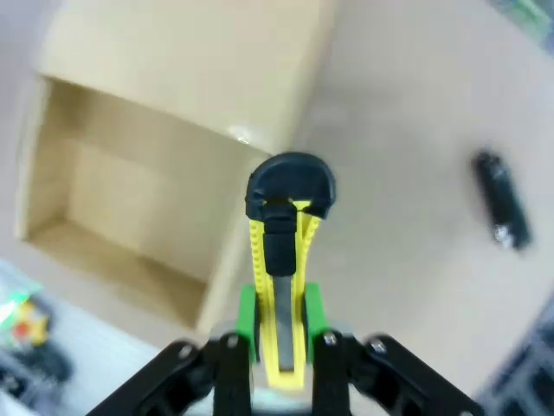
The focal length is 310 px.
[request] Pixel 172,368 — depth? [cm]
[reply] 8.7
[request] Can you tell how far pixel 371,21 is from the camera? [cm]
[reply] 26.8
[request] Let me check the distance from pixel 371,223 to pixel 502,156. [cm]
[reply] 18.4
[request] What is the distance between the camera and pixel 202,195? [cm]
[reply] 32.8
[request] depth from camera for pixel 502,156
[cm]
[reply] 30.0
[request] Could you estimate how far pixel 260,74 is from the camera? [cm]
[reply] 21.8
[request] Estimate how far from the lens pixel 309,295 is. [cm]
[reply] 12.9
